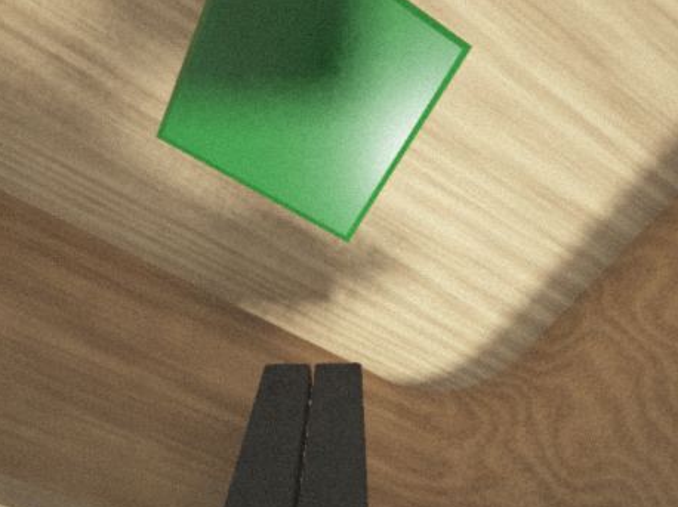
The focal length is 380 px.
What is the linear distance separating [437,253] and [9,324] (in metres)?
0.103

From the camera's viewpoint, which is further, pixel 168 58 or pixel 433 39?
pixel 168 58

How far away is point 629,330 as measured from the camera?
0.315 feet

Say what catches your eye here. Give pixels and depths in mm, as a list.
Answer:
- bin (450, 294): 117 mm
- cube (310, 87): 60 mm

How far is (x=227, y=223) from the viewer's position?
11.0 cm

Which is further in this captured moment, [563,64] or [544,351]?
[544,351]

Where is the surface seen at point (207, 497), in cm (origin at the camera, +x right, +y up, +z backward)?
(-2.4, -4.5, -7.0)

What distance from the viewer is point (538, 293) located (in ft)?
0.381

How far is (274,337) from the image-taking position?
0.118m

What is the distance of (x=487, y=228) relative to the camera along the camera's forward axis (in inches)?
4.27

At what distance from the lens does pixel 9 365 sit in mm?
71

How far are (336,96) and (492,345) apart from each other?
99mm

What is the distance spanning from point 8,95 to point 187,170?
0.047m

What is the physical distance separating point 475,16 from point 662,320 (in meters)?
0.086

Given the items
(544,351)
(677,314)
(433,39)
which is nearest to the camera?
(433,39)

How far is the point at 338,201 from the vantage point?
0.221ft

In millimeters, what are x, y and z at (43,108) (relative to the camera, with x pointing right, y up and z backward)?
(-76, 38, -99)

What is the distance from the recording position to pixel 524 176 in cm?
10.2
